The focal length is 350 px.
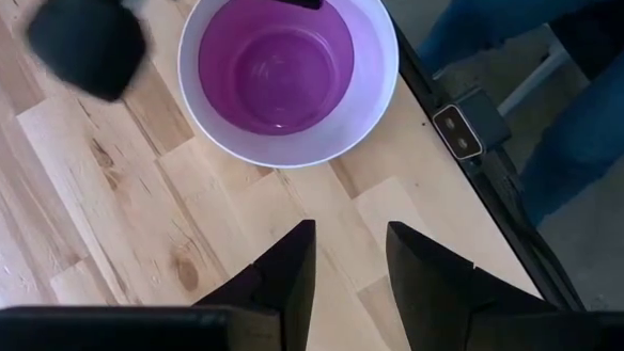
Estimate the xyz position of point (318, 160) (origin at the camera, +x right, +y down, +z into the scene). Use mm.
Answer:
(5, -10, 243)

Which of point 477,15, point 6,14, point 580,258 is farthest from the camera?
point 580,258

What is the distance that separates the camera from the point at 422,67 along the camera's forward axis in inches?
12.08

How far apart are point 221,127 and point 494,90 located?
1.008 meters

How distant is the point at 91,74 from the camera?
13.6 cm

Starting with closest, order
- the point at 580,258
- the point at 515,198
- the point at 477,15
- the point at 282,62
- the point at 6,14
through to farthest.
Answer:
the point at 515,198, the point at 282,62, the point at 6,14, the point at 477,15, the point at 580,258

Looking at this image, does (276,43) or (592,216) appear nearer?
(276,43)

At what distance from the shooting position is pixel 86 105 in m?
0.320

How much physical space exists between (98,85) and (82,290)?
0.802ft

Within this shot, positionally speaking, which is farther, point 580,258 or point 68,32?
point 580,258

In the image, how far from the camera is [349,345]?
0.949ft

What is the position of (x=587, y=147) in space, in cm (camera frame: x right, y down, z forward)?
(45.9, -4.6, 55.9)

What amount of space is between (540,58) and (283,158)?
1.105 meters

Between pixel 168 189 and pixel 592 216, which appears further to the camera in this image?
pixel 592 216

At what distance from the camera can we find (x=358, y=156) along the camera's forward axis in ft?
0.995

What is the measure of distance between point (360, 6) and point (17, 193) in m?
0.338

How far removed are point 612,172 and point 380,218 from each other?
115.1 cm

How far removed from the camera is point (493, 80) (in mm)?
1030

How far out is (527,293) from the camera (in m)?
0.061

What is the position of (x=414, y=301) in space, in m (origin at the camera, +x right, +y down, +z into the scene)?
(0.024, 0.030, 0.081)

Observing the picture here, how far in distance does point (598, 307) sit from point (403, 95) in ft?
3.814

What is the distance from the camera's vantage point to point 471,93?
0.820 feet

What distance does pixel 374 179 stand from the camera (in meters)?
0.301
